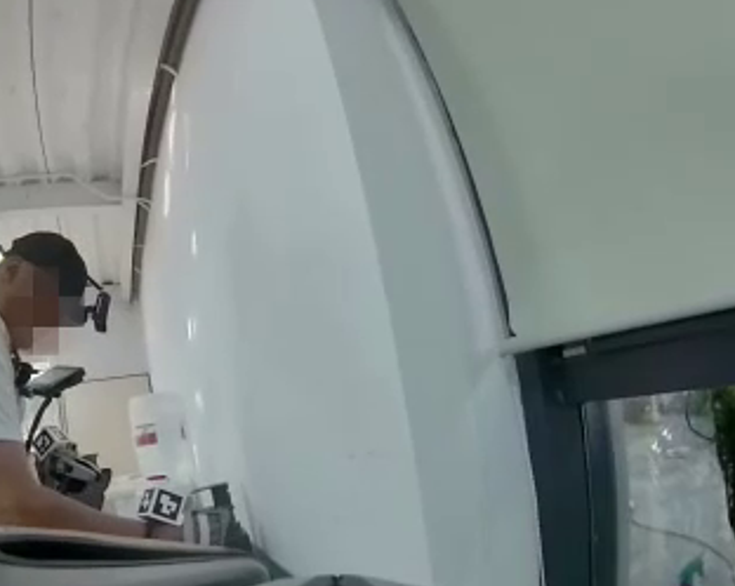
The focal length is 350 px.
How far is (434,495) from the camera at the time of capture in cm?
32.4

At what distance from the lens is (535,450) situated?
0.447 metres

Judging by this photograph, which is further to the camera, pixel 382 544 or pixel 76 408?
pixel 76 408

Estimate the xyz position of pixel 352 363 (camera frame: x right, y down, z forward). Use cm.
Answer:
(-1.7, 8.2, 41.2)

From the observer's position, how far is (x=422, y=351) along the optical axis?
1.245 feet

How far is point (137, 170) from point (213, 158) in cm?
161.5

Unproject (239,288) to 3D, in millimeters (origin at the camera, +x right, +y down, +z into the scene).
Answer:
(-271, -18, 744)

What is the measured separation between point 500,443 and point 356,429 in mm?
189

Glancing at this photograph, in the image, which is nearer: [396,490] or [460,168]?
[396,490]

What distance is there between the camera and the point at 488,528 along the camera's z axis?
35.7 cm

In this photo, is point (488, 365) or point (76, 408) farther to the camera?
point (76, 408)

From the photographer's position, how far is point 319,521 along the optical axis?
0.462 m

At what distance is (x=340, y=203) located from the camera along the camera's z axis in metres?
0.442

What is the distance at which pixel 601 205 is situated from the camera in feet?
1.222

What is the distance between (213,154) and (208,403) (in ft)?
2.410

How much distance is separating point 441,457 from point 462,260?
26.1 centimetres

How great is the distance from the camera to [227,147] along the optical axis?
32.91 inches
